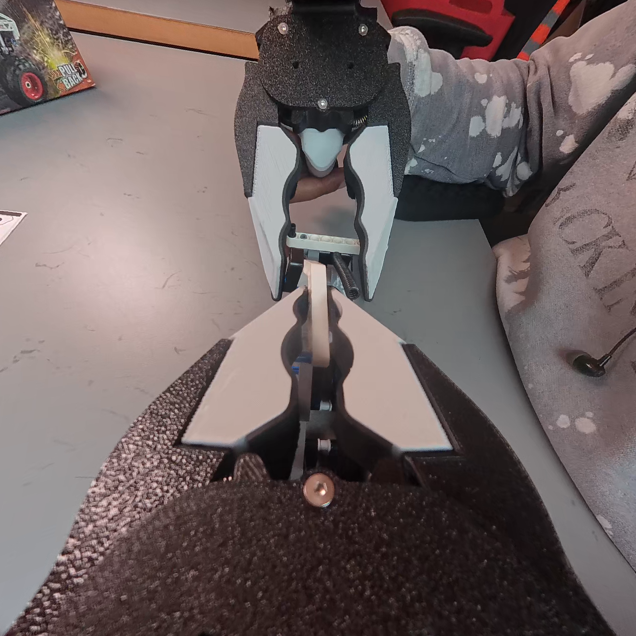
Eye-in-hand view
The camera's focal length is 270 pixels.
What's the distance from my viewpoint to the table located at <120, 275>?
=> approx. 22.2 centimeters
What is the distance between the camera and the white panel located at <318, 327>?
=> approx. 12.7 centimeters
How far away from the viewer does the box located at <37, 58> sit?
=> approx. 30.3 centimeters
